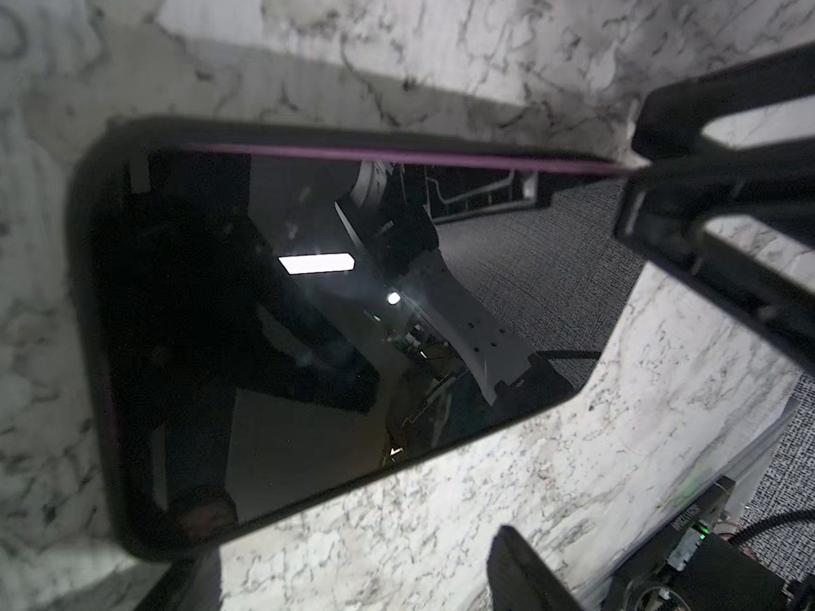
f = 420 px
The black phone case at [86, 327] is the target. How far do I shift sideways and vertically to align? (in millimetres) Leave out the unit. Positive means right and down. -41, -55
